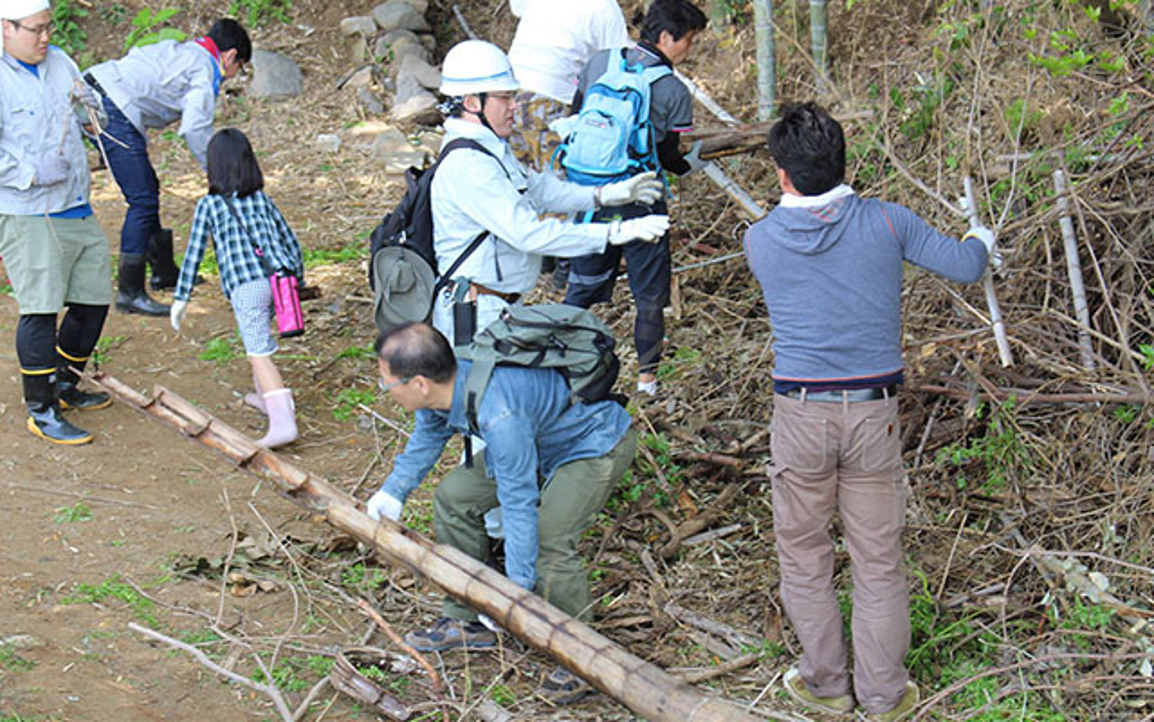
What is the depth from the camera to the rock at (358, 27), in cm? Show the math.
Edges: (340, 27), (377, 25)
Real span across the view: about 40.0 cm
Apparent span = sqrt((377 - 340)^2 + (27 - 25)^2) = 37 px
Focal length: about 1120 px
Depth = focal length * real span / apparent span = 1120 * 40.0 / 37 = 1210.8 cm
